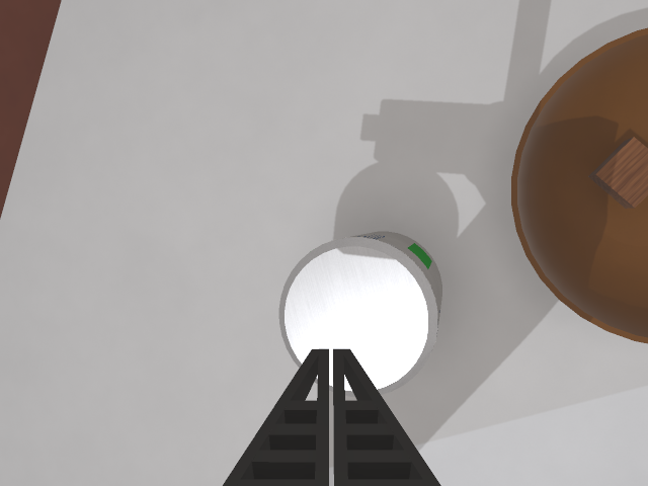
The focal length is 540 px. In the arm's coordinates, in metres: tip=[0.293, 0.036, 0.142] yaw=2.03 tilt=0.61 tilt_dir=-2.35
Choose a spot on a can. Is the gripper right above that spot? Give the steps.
Can: pixel (365, 306)
Going straight down, the gripper lands at: (386, 293)
Gap right in the image ≈ -0.008 m
Gap up in the image ≈ -0.006 m
Image right, in the arm's axes = (cos(yaw), sin(yaw)) = (cos(2.03), sin(2.03)) = (-0.443, 0.896)
Image up, in the arm's axes = (-sin(yaw), cos(yaw)) = (-0.896, -0.443)
Move = gap right × image right + gap up × image up = -0.008 × (-0.443, 0.896) + (-0.006) × (-0.896, -0.443) = (0.009, -0.005) m
Goal = tip + move = (0.293, 0.036) + (0.009, -0.005) = (0.302, 0.031) m
Distance to move = √(0.009² + (-0.005)²) = 0.010 m
Lined up (within 0.02 m)? 0.010 < 0.02, so yes
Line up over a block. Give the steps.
Block: pixel (625, 173)
Going straight down, the gripper lands at: (386, 293)
Gap right in the image ≈ 0.121 m
Gap up in the image ≈ 0.057 m
Image right, in the arm's axes = (cos(yaw), sin(yaw)) = (cos(2.03), sin(2.03)) = (-0.443, 0.896)
Image up, in the arm's axes = (-sin(yaw), cos(yaw)) = (-0.896, -0.443)
Move = gap right × image right + gap up × image up = 0.121 × (-0.443, 0.896) + 0.057 × (-0.896, -0.443) = (-0.105, 0.083) m
Goal = tip + move = (0.293, 0.036) + (-0.105, 0.083) = (0.188, 0.119) m
Distance to move = √((-0.105)² + 0.083²) = 0.134 m
Lined up before the move (within 0.02 m)? 0.134 ≥ 0.02, so no
